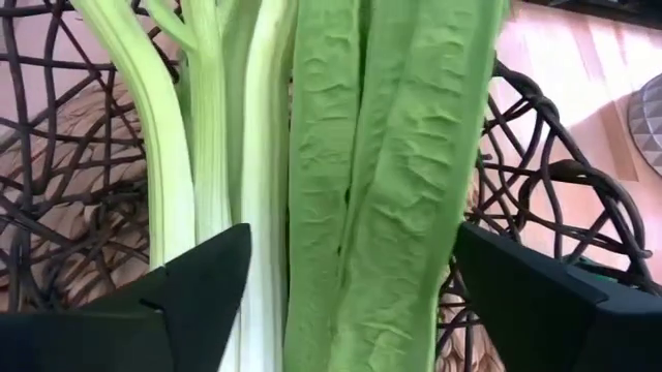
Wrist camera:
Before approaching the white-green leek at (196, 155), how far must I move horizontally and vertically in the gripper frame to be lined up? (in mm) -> The sideways and vertical offset from the gripper's axis to the white-green leek at (196, 155) is 60 mm to the left and 23 mm up.
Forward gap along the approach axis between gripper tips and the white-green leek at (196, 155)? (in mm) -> The axial distance from the jaws to the white-green leek at (196, 155) is 24 mm.
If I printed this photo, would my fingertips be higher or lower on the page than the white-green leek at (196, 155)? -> The fingertips are lower in the photo.
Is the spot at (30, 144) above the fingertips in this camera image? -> Yes.
